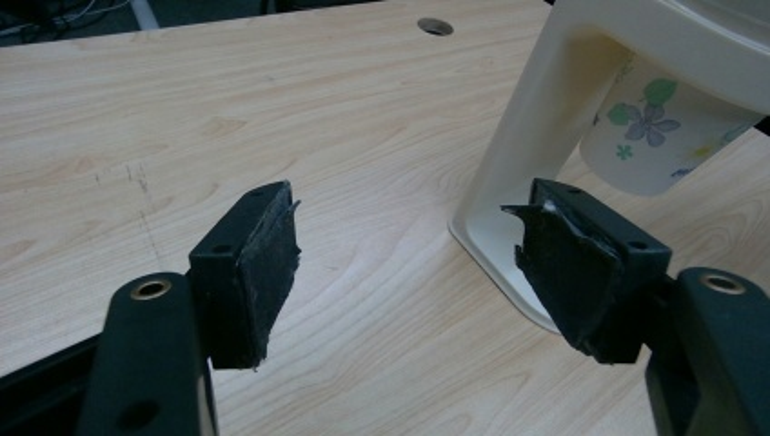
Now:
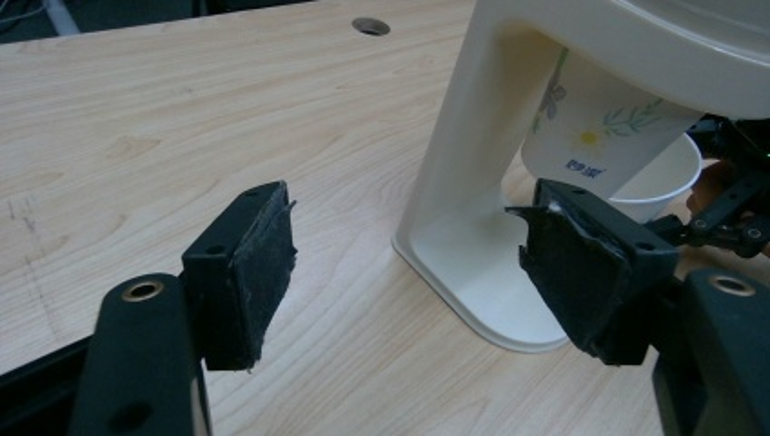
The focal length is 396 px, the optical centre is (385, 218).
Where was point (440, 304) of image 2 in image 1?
[490, 285]
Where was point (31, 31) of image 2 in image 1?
[117, 22]
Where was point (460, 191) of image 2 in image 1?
[516, 183]
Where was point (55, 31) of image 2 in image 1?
[137, 23]
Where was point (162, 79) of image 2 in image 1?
[247, 68]
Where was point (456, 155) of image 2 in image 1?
[518, 147]
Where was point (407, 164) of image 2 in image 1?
[465, 157]
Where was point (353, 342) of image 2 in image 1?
[410, 309]
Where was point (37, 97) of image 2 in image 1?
[147, 79]
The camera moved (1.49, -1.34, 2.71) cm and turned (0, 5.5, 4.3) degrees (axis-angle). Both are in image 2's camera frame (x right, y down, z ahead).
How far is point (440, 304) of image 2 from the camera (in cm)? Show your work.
Same point in image 1: (490, 285)
Lens distortion: small
Without the rotation = (490, 285) rotated by (0, -5.5, -4.3) degrees = (455, 277)
Parallax in y = 277 - 304 = -27 px
Pixels from centre = 277 - 218 = 59 px
Depth = (focal length · move down - pixels from centre · move ahead) / parallax = (396 · (-1.34) - 59 · 2.71) / (-27) = (-530.64 - 159.89) / (-27) = -690.53 / (-27) = 25.6 cm
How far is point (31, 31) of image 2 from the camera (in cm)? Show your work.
Same point in image 1: (117, 22)
Lens distortion: small
Without the rotation = (117, 22) rotated by (0, -5.5, -4.3) degrees = (42, 31)
Parallax in x = 42 - 31 = 11 px
Pixels from centre = 42 - 385 = -343 px
Depth = (focal length · move right - pixels from centre · move ahead) / parallax = (396 · 1.49 - (-343) · 2.71) / 11 = (590.04 - (-929.53)) / 11 = 1519.57 / 11 = 138.1 cm
